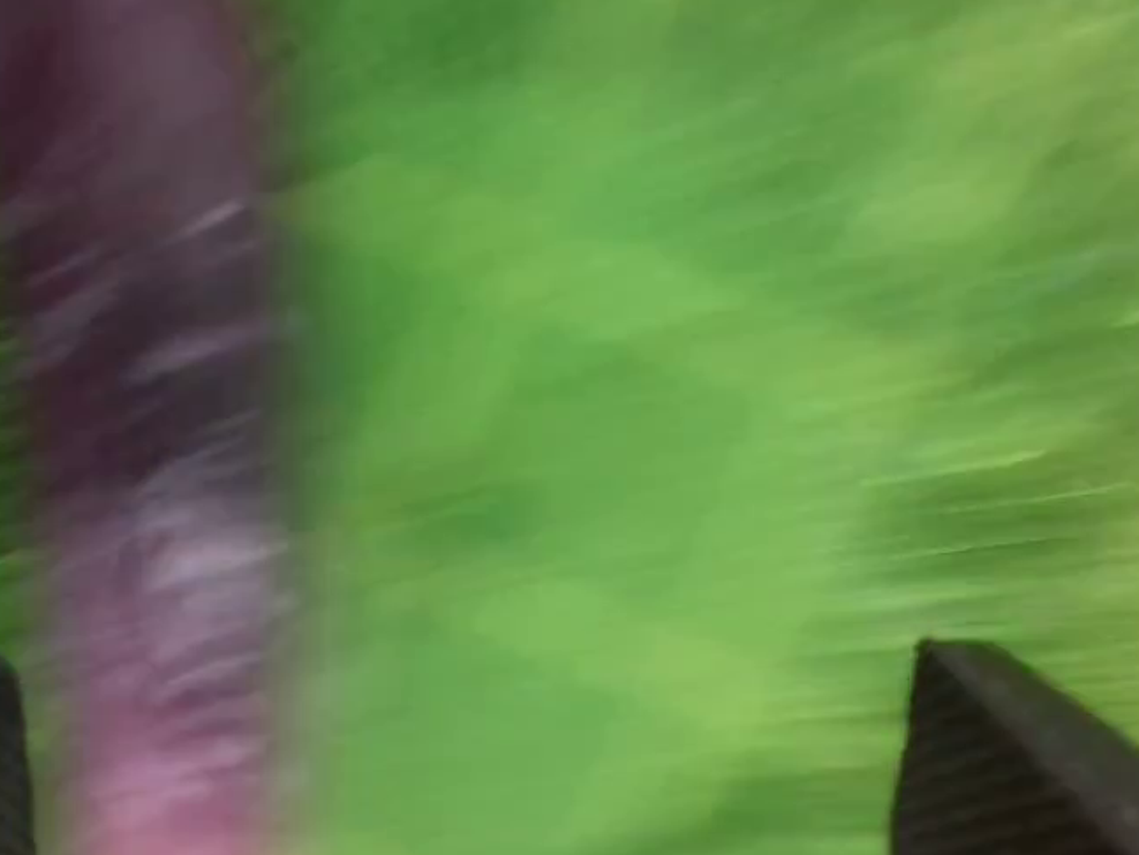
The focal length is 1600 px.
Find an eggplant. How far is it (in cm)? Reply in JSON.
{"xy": [126, 304], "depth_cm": 16.9}
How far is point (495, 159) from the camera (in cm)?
20.1
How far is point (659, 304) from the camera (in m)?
0.200
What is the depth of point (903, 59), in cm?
19.0
